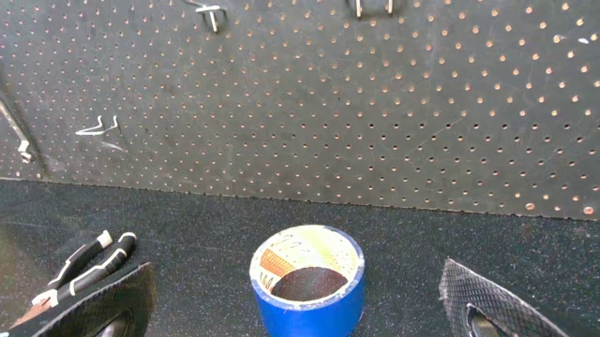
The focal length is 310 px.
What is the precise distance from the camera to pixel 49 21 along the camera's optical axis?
396 millimetres

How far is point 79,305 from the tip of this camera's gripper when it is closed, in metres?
0.059

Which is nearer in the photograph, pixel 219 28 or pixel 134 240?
pixel 219 28

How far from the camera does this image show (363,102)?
0.340m

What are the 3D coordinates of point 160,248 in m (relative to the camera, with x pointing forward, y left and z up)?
(0.365, 0.167, -0.092)

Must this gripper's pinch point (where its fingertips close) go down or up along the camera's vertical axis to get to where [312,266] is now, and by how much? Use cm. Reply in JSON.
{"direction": "down", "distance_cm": 6.5}

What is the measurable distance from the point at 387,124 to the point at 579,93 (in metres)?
0.172

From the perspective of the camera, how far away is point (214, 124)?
407mm

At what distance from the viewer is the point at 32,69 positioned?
44.5 centimetres

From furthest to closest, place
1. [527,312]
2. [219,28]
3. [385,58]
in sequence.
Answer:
[219,28]
[385,58]
[527,312]

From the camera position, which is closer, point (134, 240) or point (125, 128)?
point (134, 240)

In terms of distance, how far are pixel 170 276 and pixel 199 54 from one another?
0.840 ft

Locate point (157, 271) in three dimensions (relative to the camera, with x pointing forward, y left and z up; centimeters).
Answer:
(33.4, 15.7, -10.9)

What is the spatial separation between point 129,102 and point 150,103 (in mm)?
35

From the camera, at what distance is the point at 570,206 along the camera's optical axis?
0.321 meters

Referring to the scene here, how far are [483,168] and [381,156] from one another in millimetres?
110

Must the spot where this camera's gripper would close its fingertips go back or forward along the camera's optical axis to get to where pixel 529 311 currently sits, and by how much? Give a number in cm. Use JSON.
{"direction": "back", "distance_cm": 3.8}

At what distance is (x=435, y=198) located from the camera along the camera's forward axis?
0.367 m

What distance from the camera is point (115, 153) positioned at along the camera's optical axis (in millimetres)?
485

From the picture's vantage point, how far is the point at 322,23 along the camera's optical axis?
1.026ft

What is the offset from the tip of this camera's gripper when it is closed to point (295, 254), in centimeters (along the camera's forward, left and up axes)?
(18.7, 0.5, -4.8)

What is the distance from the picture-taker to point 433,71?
0.305 meters

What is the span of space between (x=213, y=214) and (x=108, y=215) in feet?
0.520

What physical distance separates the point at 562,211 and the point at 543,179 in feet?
0.143

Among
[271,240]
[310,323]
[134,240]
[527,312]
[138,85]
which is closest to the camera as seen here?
[527,312]

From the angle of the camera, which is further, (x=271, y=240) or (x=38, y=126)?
(x=38, y=126)

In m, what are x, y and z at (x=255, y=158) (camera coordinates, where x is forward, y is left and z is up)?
(0.415, 0.060, 0.018)
